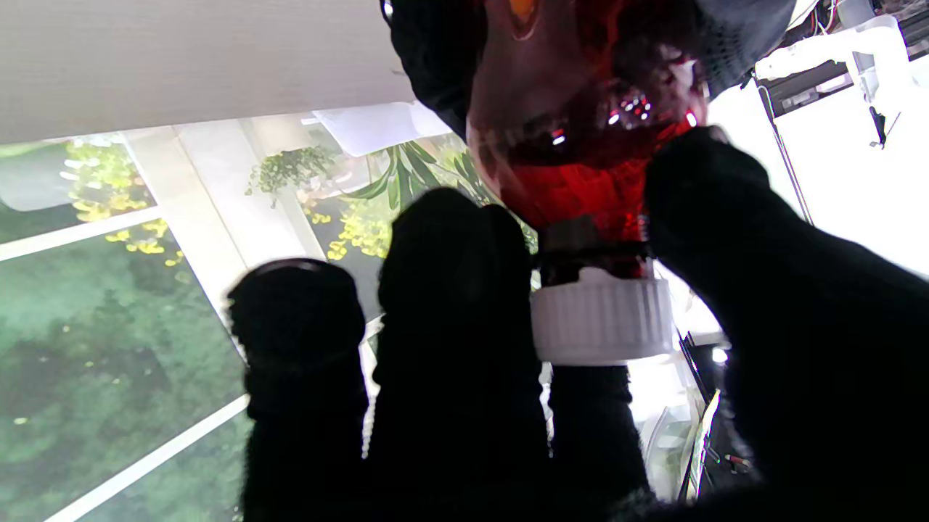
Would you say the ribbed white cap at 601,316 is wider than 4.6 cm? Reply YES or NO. NO
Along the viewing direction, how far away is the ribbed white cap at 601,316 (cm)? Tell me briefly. The depth is 8.1 cm.
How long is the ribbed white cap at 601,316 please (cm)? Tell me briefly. Looks like 2.9 cm.
